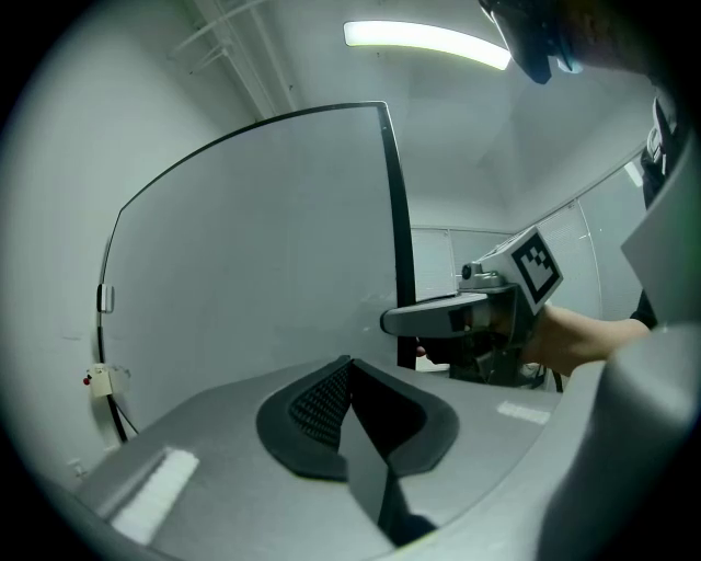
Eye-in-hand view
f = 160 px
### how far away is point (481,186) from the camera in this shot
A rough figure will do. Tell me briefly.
Depth: 2.2 metres.

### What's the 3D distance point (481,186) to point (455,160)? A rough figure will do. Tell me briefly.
Straight line: 0.6 metres.

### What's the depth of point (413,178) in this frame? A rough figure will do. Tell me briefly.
Its depth is about 2.3 metres.

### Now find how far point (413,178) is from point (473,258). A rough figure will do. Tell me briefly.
That's roughly 1.5 metres.

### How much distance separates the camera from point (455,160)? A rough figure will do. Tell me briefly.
That's 2.2 metres.

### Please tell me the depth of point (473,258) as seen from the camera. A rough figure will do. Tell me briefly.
Approximately 2.0 metres.

